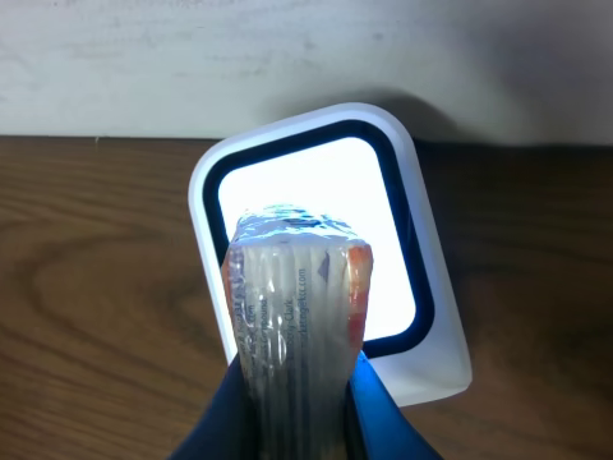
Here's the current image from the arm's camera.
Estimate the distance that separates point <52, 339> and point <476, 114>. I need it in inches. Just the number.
10.8
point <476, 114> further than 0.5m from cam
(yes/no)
No
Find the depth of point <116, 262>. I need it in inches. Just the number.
10.1
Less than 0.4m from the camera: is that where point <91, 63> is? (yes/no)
Yes
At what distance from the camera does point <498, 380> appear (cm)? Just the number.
19.5
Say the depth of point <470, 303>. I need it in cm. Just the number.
20.7
